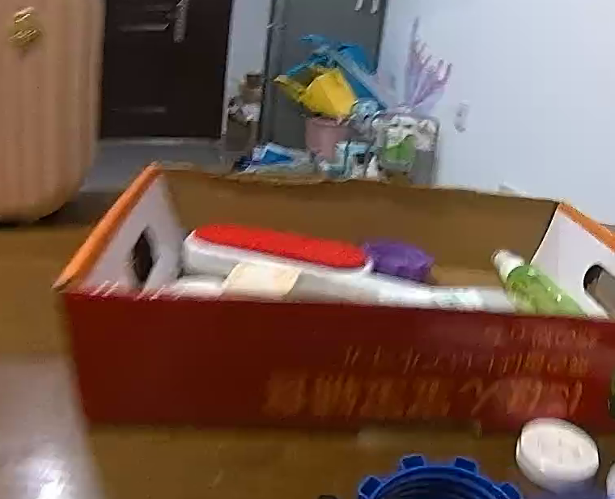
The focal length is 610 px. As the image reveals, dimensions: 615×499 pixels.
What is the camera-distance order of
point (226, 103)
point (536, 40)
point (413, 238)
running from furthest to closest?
point (226, 103), point (536, 40), point (413, 238)

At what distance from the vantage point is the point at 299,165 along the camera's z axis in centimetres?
295.5

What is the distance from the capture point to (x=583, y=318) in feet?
0.825

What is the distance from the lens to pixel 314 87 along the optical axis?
2721 millimetres

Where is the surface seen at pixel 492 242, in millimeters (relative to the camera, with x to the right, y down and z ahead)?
(149, -9, 477)

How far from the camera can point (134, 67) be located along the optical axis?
4526 mm

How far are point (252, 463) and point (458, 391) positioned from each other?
9.8 centimetres

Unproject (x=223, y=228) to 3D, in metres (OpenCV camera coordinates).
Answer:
(-0.060, -0.016, 0.434)

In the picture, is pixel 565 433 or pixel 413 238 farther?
pixel 413 238

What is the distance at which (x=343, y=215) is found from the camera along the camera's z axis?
464 millimetres

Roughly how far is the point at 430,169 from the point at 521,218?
173.3cm

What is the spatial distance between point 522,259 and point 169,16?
455.0 centimetres

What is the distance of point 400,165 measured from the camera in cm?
209.9

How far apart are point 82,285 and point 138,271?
0.090 meters

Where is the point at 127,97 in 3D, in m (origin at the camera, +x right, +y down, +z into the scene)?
(-1.432, -1.247, 4.593)

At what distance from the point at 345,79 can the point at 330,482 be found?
8.501 ft

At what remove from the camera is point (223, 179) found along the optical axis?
0.451 meters

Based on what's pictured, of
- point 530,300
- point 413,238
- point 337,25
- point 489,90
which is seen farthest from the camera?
point 337,25

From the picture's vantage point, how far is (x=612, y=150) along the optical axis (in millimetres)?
1152

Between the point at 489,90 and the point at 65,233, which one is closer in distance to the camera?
the point at 65,233

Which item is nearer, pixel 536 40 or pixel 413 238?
pixel 413 238

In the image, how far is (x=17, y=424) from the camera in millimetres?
256

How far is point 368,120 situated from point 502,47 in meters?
0.714
